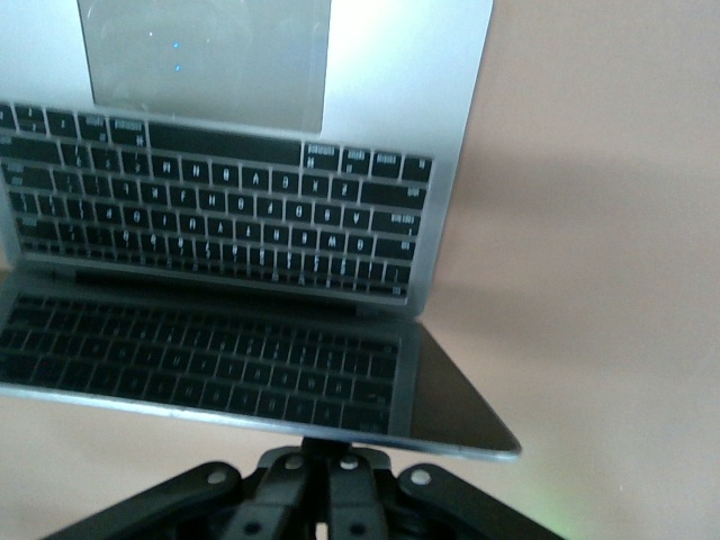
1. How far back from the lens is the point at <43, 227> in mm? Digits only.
295
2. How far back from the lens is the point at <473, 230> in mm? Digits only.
295
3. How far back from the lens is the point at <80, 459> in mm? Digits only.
419
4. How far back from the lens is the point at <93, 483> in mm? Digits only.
435
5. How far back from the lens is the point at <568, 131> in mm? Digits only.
263
